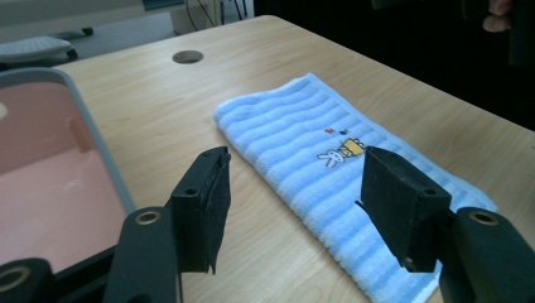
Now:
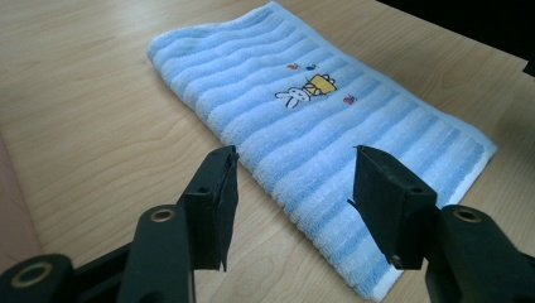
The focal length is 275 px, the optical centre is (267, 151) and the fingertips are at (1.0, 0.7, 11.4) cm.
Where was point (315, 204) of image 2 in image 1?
[354, 247]
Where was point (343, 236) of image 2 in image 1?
[377, 274]
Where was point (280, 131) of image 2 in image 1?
[324, 187]
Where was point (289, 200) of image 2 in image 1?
[333, 243]
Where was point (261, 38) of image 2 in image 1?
[302, 105]
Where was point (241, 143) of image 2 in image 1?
[295, 196]
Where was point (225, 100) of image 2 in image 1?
[279, 160]
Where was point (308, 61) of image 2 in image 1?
[341, 126]
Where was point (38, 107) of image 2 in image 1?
[133, 157]
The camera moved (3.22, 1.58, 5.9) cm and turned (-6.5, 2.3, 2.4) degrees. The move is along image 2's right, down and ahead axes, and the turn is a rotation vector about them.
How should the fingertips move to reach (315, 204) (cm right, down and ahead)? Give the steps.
Same point in image 1: (354, 247)
Lens distortion: small
Corrected for the turn = (354, 247) rotated by (6.5, -2.3, -2.4) degrees = (343, 209)
Disparity in x = 343 − 315 = 28 px
Pixels from centre = 343 − 267 = 76 px
Depth = (focal length × move right − pixels from centre × move ahead) / disparity = (275 × 3.22 − 76 × 5.9) / 28 = (885.5 − 448.4) / 28 = 437.1 / 28 = 15.6 cm
Right of the camera = (x − centre x) × depth / focal length = (315 − 267) × 15.6 / 275 = 2.7 cm
Down from the camera = (y − centre y) × depth / focal length = (204 − 151) × 15.6 / 275 = 3.0 cm
Offset = (right, down, depth) − fingertips = (2.7, 3.0, 15.6) − (1.0, 0.7, 11.4) = (1.7, 2.3, 4.2) cm
Between the fingers? no
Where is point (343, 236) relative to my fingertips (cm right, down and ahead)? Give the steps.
Same point in image 1: (377, 274)
Lens distortion: small
Corrected for the turn = (377, 274) rotated by (6.5, -2.3, -2.4) degrees = (364, 233)
Disparity in x = 364 − 343 = 21 px
Pixels from centre = 364 − 267 = 97 px
Depth = (focal length × move right − pixels from centre × move ahead) / disparity = (275 × 3.22 − 97 × 5.9) / 21 = (885.5 − 572.3) / 21 = 313.2 / 21 = 14.9 cm
Right of the camera = (x − centre x) × depth / focal length = (343 − 267) × 14.9 / 275 = 4.1 cm
Down from the camera = (y − centre y) × depth / focal length = (236 − 151) × 14.9 / 275 = 4.6 cm
Offset = (right, down, depth) − fingertips = (4.1, 4.6, 14.9) − (1.0, 0.7, 11.4) = (3.1, 3.9, 3.5) cm
Between the fingers? no
